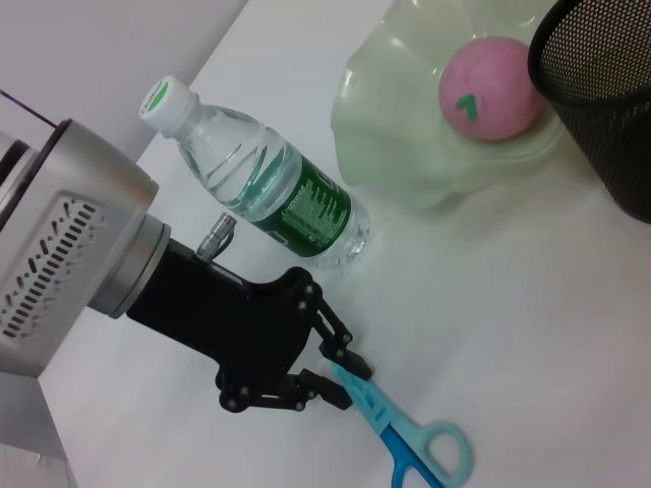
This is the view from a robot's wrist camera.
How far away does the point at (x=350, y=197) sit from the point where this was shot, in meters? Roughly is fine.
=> 0.45 m
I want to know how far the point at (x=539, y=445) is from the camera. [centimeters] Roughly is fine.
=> 30 cm
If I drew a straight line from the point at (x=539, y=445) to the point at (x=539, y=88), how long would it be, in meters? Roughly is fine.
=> 0.17 m
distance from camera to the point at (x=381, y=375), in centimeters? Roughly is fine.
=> 38 cm
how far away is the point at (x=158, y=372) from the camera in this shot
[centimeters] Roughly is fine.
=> 55 cm
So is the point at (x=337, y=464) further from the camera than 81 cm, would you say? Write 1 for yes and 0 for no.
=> 0
